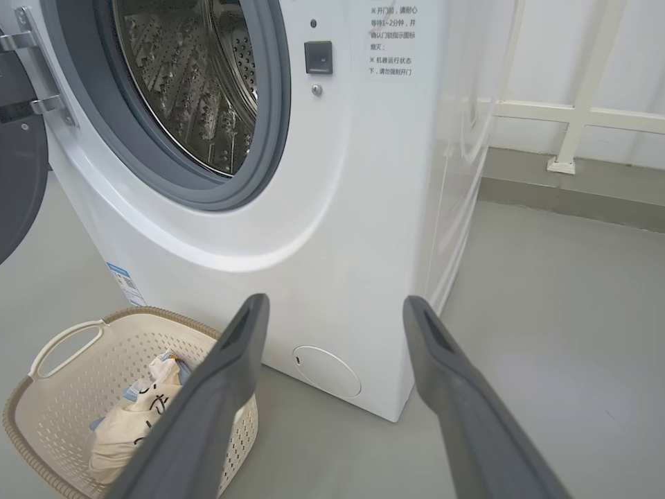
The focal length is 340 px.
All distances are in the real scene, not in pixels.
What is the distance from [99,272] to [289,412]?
0.63 m

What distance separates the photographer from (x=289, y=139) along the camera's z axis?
297 millimetres

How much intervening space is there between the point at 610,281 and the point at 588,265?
0.170 ft

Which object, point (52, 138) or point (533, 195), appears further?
point (533, 195)

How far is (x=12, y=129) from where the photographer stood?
385 mm

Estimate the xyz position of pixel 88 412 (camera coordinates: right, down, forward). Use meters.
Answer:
(-0.345, 0.230, 0.461)

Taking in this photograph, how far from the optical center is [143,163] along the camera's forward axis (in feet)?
1.38

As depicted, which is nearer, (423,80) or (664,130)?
(423,80)

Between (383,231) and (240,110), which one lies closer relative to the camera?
(383,231)

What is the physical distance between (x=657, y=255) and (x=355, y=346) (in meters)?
0.79

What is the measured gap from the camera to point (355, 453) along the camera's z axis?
1.451 ft

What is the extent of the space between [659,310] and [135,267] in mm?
941

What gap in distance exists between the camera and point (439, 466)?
1.393ft

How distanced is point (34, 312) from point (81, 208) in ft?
1.19

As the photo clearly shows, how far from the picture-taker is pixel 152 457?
5.2 cm

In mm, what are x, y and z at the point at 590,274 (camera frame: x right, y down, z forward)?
(537, 53, 706)

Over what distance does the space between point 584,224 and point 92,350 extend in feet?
3.49

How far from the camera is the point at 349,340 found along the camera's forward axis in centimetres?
38.9

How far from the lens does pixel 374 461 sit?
433 mm

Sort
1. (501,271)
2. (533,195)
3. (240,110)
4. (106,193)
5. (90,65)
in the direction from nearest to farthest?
(90,65) → (106,193) → (240,110) → (501,271) → (533,195)

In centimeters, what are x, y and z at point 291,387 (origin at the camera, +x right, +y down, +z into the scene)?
(-6.3, 21.5, 52.5)

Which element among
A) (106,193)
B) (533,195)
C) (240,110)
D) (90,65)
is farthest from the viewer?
(533,195)

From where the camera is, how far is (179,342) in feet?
1.63
